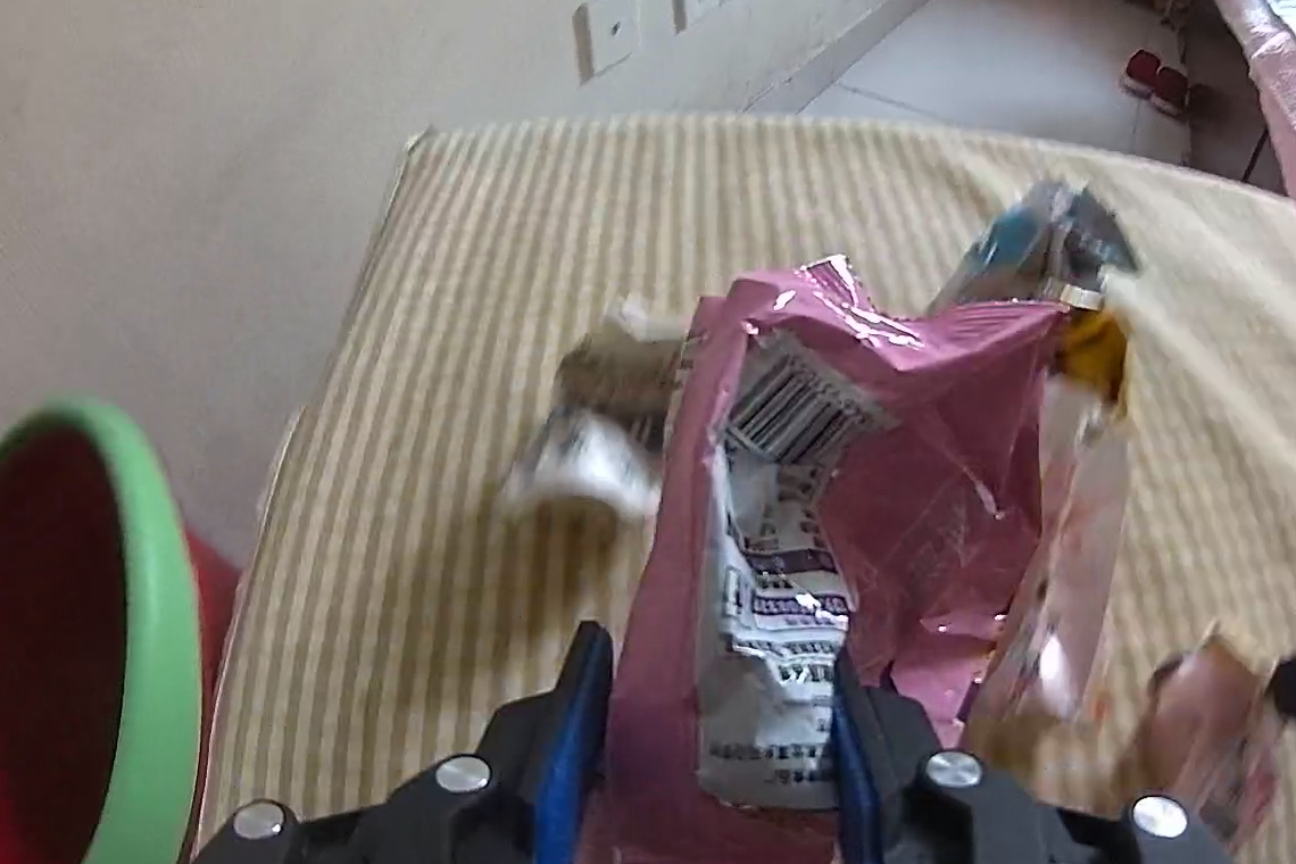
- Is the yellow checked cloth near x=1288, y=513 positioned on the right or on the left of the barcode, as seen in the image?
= right
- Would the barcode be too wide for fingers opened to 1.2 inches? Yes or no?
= no
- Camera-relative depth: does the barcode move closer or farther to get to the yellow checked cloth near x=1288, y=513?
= farther
